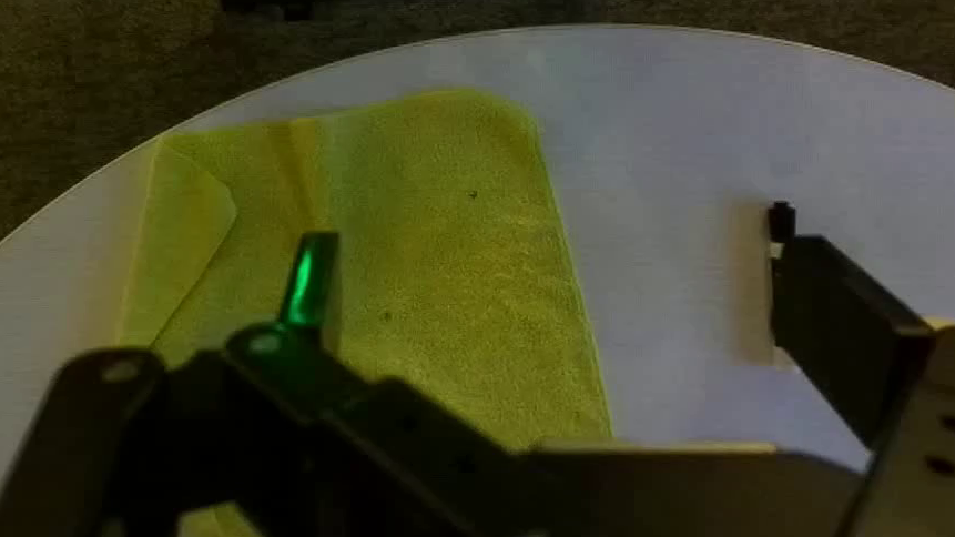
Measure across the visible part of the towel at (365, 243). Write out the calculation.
Real span ≈ 31.8 cm
Edge pixels: (148, 198), (577, 287)
Apparent span = √((577 − 148)² + (287 − 198)²) = 438 px
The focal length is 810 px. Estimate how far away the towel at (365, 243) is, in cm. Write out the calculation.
Distance = focal length × real span / apparent span = 810 × 31.8 / 438 = 58.8 cm
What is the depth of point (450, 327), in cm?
59.4
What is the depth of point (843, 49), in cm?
123.8
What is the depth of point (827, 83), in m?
0.574
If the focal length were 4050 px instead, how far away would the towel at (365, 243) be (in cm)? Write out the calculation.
Distance = focal length × real span / apparent span = 4050 × 31.8 / 438 = 294.0 cm
